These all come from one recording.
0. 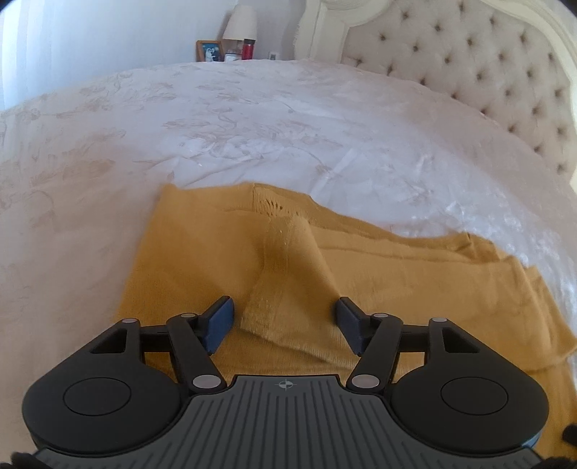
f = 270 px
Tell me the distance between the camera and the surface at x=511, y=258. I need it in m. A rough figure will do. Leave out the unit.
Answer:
0.24
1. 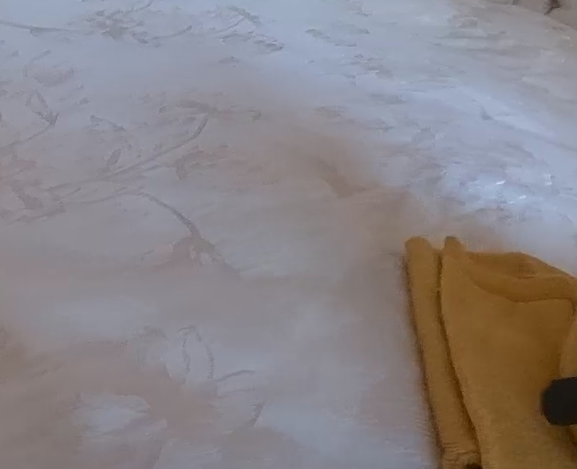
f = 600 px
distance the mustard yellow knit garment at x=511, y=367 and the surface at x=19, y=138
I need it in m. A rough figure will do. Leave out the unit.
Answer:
0.30
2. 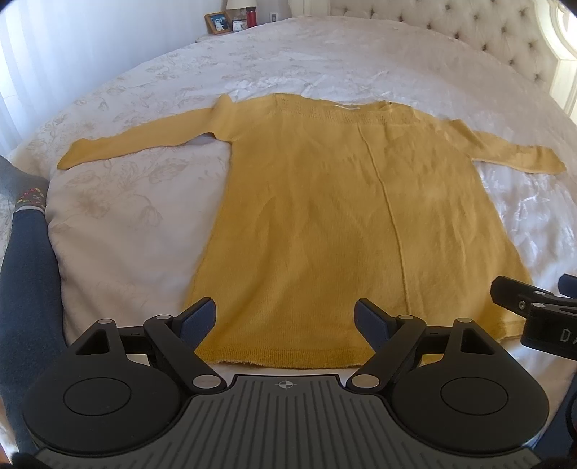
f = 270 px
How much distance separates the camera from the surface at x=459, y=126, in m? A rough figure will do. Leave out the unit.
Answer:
0.45
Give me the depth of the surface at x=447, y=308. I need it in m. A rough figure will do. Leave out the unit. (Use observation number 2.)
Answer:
0.23
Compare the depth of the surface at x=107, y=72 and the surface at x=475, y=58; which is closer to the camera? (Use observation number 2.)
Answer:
surface at x=475, y=58
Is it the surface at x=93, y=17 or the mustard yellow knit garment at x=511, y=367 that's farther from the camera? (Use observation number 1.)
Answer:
surface at x=93, y=17
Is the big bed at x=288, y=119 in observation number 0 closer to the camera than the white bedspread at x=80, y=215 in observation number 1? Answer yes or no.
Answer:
No.
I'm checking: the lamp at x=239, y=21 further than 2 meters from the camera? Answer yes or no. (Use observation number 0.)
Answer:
No.
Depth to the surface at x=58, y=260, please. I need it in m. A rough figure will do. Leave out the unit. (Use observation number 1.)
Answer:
0.25
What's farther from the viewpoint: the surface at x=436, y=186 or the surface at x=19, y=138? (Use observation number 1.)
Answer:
surface at x=436, y=186
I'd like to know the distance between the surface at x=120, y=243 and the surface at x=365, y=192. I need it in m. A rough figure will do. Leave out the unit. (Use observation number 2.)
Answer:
0.31
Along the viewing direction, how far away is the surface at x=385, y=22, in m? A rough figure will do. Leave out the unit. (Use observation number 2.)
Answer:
0.89
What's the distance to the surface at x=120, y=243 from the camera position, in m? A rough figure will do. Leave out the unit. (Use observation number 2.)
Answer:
0.28
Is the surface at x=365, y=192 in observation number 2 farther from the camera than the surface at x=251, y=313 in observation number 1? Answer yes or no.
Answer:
Yes.
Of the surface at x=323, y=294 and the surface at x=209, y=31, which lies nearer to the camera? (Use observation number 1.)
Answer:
surface at x=323, y=294
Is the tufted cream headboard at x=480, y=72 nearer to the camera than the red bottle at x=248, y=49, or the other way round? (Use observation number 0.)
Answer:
tufted cream headboard
